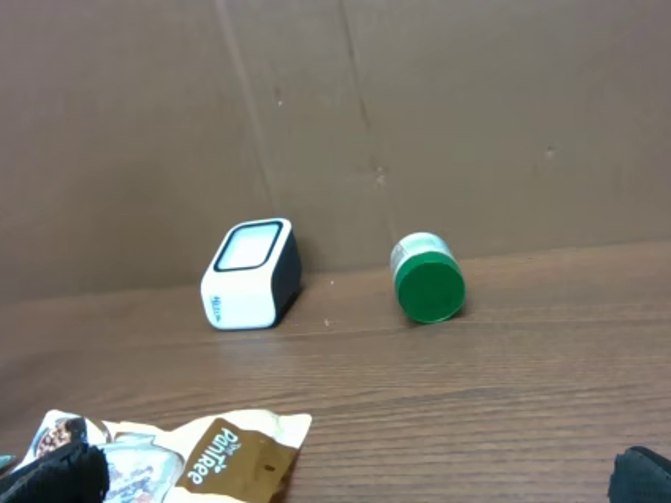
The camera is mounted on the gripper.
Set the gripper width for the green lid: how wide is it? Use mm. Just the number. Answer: 63
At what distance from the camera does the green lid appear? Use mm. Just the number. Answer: 485
